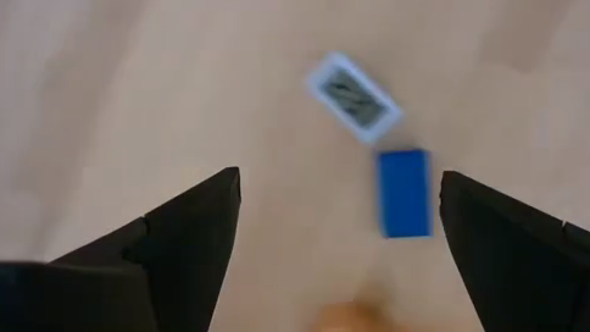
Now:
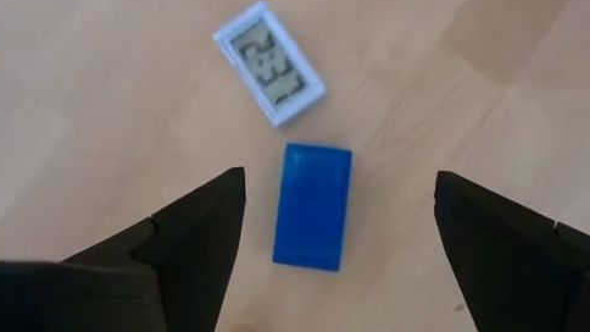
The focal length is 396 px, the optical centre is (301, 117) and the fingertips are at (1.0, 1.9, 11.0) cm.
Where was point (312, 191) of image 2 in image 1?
[402, 183]
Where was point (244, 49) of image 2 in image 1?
[333, 90]
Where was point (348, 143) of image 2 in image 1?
[420, 144]
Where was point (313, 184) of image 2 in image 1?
[402, 178]
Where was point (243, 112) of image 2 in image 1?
[338, 135]
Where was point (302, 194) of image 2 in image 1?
[395, 186]
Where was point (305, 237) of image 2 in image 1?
[403, 217]
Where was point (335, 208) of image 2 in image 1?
[423, 195]
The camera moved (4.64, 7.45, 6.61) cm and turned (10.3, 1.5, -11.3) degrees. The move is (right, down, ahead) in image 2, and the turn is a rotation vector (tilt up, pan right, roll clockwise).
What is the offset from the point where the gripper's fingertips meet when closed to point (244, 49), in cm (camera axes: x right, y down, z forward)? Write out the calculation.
In image 1: (333, 90)
Lens distortion: small
With the camera's turn undone = (333, 90) rotated by (-10.3, -1.5, 11.3) degrees = (320, 167)
Shift in y = 167 - 49 = 118 px
Pixels from centre = 167 - 117 = 50 px
Depth = (focal length · move down - pixels from centre · move ahead) / shift = (396 · 7.45 - 50 · 6.61) / 118 = (2950.2 - 330.5) / 118 = 2619.7 / 118 = 22.2 cm
Right of the camera = (x - centre x) · depth / focal length = (244 - 301) · 22.2 / 396 = -3.2 cm
Down from the camera = (y - centre y) · depth / focal length = (49 - 117) · 22.2 / 396 = -3.8 cm
Offset = (right, down, depth) - fingertips = (-3.2, -3.8, 22.2) - (1.0, 1.9, 11.0) = (-4.2, -5.7, 11.2) cm
Is that point where the fingertips would close? no
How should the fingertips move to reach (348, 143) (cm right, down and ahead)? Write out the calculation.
In image 1: (420, 144)
Lens distortion: small
With the camera's turn undone = (420, 144) rotated by (-10.3, -1.5, 11.3) degrees = (398, 239)
Shift in y = 239 - 143 = 96 px
Pixels from centre = 239 - 117 = 122 px
Depth = (focal length · move down - pixels from centre · move ahead) / shift = (396 · 7.45 - 122 · 6.61) / 96 = (2950.2 - 806.42) / 96 = 2143.78 / 96 = 22.3 cm
Right of the camera = (x - centre x) · depth / focal length = (348 - 301) · 22.3 / 396 = 2.6 cm
Down from the camera = (y - centre y) · depth / focal length = (143 - 117) · 22.3 / 396 = 1.5 cm
Offset = (right, down, depth) - fingertips = (2.6, 1.5, 22.3) - (1.0, 1.9, 11.0) = (1.6, -0.4, 11.3) cm
Is that point where the fingertips would close? no
